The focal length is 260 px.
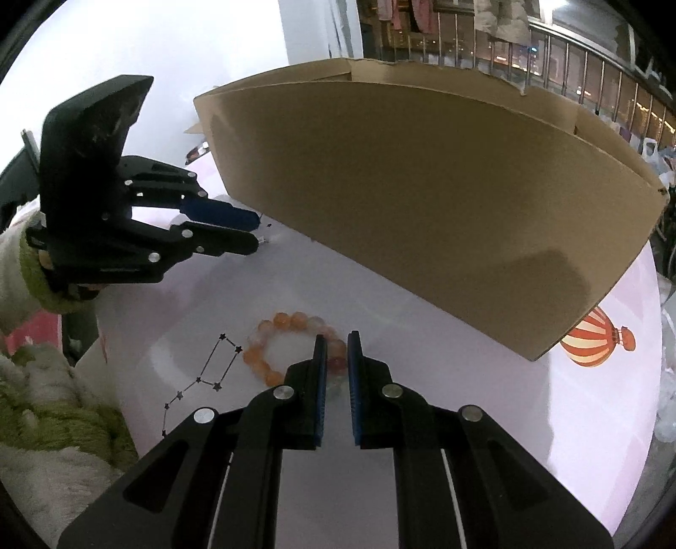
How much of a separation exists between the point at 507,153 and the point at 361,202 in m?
0.083

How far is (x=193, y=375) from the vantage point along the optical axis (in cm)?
13.4

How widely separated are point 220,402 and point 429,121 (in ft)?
0.551

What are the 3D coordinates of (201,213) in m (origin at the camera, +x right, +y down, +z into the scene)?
(-0.096, -0.048, 0.166)

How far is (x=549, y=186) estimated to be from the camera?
65 mm

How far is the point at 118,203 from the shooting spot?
114mm

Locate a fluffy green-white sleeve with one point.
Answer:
(50,405)

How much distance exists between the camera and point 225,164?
8.41 inches

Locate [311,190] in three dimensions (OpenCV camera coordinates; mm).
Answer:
(-15, -58, 160)

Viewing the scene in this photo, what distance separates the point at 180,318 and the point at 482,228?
0.629ft

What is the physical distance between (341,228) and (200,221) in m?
0.103

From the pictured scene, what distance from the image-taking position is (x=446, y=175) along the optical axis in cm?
9.3

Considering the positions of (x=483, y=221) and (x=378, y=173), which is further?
(x=378, y=173)

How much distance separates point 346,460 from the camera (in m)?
0.100

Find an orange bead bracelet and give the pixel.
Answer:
[270, 350]

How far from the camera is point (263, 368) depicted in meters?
0.131

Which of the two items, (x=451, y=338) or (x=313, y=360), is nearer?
(x=313, y=360)

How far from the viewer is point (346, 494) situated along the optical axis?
3.52 inches

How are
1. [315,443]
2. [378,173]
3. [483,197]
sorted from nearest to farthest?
[315,443]
[483,197]
[378,173]
